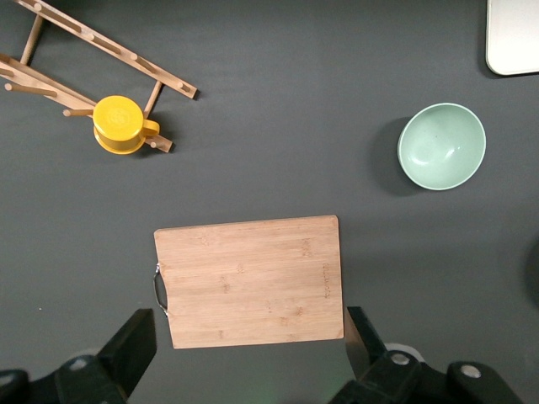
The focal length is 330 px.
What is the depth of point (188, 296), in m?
0.613
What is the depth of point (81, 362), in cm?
10.5
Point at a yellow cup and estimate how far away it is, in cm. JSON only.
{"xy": [122, 130], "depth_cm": 46.6}
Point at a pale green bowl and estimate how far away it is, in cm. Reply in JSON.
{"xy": [442, 142], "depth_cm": 54.8}
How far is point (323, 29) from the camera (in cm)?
53.1
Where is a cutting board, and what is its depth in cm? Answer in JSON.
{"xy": [249, 282], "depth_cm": 60.2}
